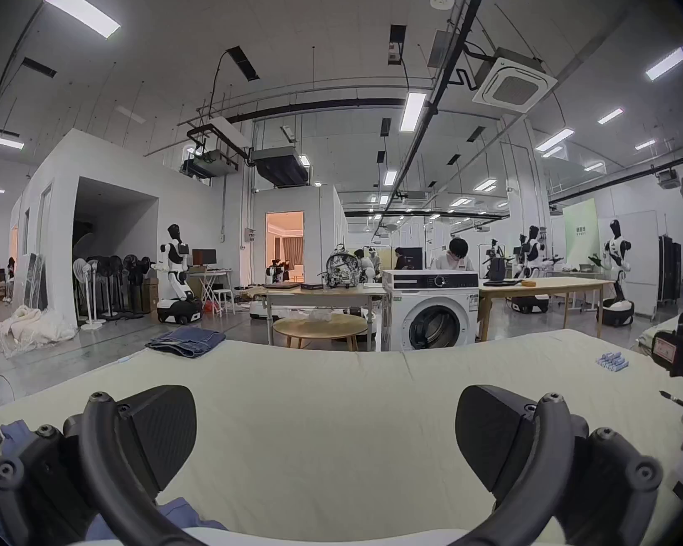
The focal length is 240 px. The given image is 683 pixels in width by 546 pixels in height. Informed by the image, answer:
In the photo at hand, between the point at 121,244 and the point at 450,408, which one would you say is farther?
the point at 121,244

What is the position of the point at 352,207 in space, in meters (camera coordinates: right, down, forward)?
(0.461, -2.536, 8.930)

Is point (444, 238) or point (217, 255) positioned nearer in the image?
point (217, 255)

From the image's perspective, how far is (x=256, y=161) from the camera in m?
5.005

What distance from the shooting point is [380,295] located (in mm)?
1451

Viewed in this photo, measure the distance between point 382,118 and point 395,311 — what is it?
6950mm

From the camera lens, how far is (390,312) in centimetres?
146.7

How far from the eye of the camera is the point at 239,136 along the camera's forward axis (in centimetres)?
385.8

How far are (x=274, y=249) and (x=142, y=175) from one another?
428.5 cm

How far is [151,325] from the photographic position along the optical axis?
9.133ft

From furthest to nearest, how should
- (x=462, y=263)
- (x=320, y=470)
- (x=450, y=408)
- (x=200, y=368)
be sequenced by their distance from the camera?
(x=462, y=263)
(x=200, y=368)
(x=450, y=408)
(x=320, y=470)

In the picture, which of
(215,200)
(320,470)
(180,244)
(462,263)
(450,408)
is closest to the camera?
(320,470)

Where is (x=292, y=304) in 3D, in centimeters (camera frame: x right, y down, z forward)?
(-34.0, 22.0, 160.8)

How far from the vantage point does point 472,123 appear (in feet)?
19.219

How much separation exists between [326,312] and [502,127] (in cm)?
777.4

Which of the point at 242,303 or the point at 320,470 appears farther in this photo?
the point at 242,303

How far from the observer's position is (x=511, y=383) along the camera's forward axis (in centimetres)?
54.4

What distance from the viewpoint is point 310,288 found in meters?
1.628

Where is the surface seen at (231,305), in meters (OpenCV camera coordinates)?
(-2.282, 0.681, 4.535)

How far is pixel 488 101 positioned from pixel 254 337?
4.785m

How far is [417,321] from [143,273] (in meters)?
4.469

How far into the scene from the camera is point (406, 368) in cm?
74.5

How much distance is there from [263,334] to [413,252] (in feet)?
20.414
